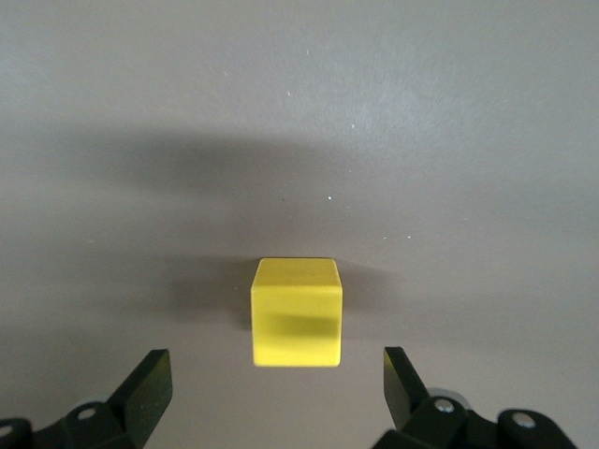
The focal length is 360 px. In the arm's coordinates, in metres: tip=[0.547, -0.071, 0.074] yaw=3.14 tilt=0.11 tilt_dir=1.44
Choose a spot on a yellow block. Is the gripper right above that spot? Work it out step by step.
Yellow block: at (296, 292)
Going straight down, the gripper lands at: (282, 318)
Gap right in the image ≈ 0.008 m
Gap up in the image ≈ 0.015 m
Image right, in the arm's axes = (cos(yaw), sin(yaw)) = (cos(3.14), sin(3.14)) = (-1.000, 0.002)
Image up, in the arm's axes = (-sin(yaw), cos(yaw)) = (-0.002, -1.000)
Move = gap right · image right + gap up · image up = 0.008 · (-1.000, 0.002) + 0.015 · (-0.002, -1.000) = (-0.008, -0.015) m
New position = tip + move = (0.547, -0.071) + (-0.008, -0.015) = (0.539, -0.086) m
Length of the move = √((-0.008)² + (-0.015)²) = 0.017 m
Lined up (within 0.02 m)? 0.017 < 0.02, so yes
